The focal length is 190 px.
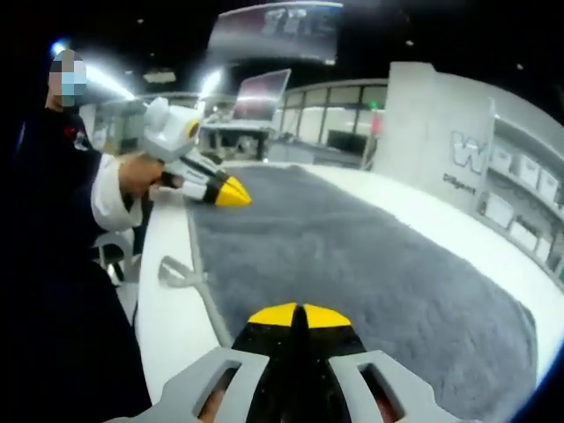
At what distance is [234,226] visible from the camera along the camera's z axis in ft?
0.661

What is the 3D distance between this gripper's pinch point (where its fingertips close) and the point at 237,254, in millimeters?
73

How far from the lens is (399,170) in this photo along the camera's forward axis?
93.13 inches

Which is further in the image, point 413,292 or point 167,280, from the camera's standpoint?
point 413,292

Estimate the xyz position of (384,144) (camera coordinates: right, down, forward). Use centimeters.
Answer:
(135.2, -112.8, 239.8)

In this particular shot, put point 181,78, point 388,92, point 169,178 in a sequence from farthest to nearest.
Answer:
1. point 181,78
2. point 388,92
3. point 169,178

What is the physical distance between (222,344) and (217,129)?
0.562m

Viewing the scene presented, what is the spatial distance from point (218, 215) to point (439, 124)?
2.931 m

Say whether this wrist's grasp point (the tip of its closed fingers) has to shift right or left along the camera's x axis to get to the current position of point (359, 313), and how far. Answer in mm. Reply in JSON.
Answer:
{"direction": "right", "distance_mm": 36}

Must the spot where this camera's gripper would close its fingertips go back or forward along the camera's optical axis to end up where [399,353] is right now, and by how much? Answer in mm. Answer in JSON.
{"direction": "back", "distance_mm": 44}

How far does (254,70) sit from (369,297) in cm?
532.7

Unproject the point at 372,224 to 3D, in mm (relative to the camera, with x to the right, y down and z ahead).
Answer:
(121, 7, 273)

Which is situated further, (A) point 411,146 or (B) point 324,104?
(B) point 324,104

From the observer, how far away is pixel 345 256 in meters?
0.183

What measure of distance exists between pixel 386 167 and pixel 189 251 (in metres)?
2.873

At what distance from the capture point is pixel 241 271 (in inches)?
5.51

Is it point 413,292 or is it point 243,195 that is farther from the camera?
point 243,195

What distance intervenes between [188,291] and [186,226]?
0.097 m

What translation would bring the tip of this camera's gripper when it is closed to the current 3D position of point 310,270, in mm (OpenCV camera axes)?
(3, -11, 27)

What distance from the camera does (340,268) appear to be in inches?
6.45

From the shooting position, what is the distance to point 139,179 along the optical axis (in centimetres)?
18.8

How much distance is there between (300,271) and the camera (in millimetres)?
152

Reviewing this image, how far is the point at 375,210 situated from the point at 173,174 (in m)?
0.352

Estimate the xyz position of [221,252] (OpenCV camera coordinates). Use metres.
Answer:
(-0.065, 0.029, 0.156)

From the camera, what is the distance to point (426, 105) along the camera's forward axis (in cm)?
178.8

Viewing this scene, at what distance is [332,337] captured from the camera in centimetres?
6.9

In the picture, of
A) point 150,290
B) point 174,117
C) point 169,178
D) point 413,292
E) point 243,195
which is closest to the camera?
point 150,290
